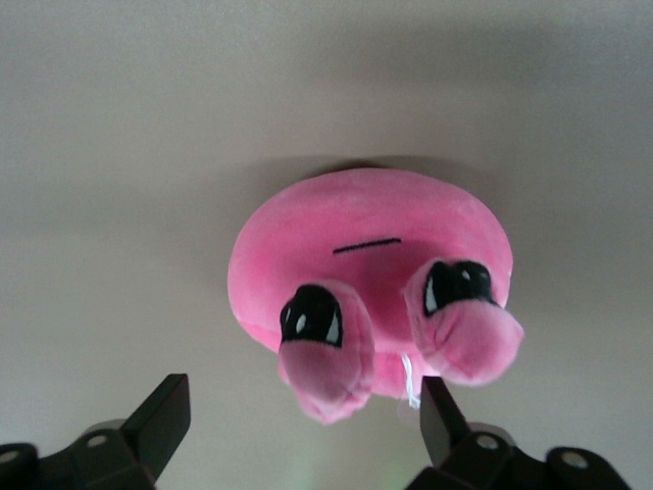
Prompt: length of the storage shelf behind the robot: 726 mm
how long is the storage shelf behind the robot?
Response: 726 mm

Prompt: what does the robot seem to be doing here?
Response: it looks like the gripper is lining up to grab the soft item in front of it.

Prompt: Depth to point column 13, row 259, please. Report lengths in inches. Return JSON.
Response: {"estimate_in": 13.7}

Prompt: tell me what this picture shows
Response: a pink plush toy with black and white eyes lies on a plain pale surface, with two black gripper fingers at the bottom of the view.

Prompt: Of the toy seen at column 357, row 246 and point column 270, row 89, which is a longer way from the camera? Return JSON.
Response: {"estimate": "point column 270, row 89"}

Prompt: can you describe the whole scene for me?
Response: a pink stuffed toy sits upside down from this view on a plain greyish surface, with its eyes below a short dark line for a mouth. two black gripper jaws reach in from the bottom corners, and soft shadows fall on the surface around the toy.

